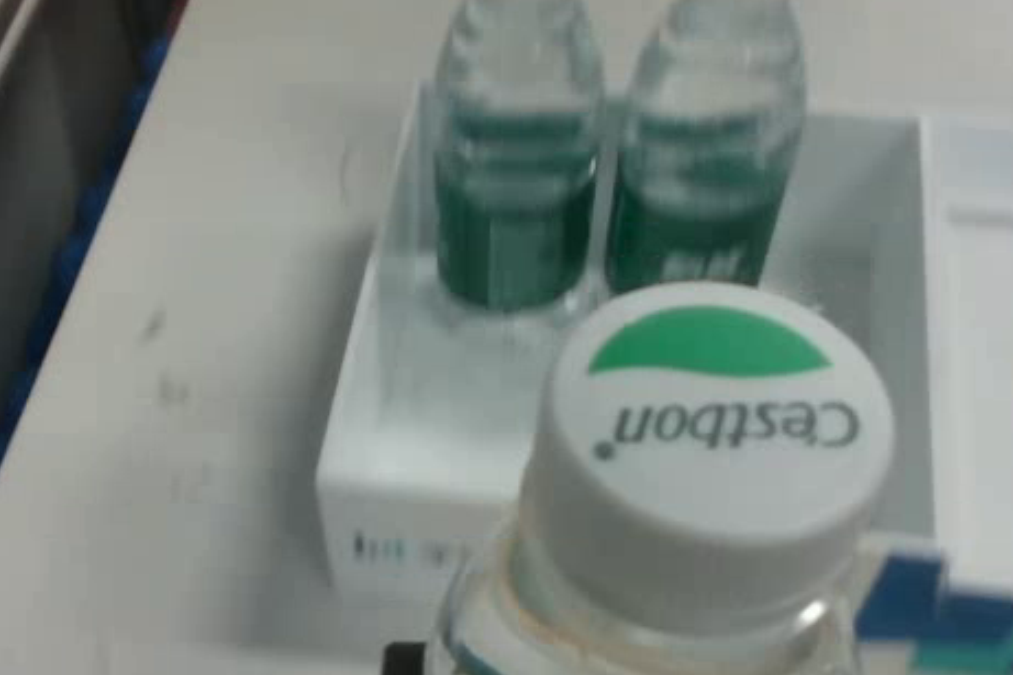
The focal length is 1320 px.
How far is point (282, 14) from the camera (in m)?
0.684
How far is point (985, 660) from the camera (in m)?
0.448
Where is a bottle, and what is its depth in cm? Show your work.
Pixel: (717, 100)
Endpoints: (626, 103), (799, 132)
Apparent size = sqrt((799 - 626)^2 + (132 - 103)^2) = 175 px
Real size ≈ 5.7 cm
Distance = focal length * real size / apparent size = 1320 * 5.7 / 175 = 43.0 cm
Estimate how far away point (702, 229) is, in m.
0.464
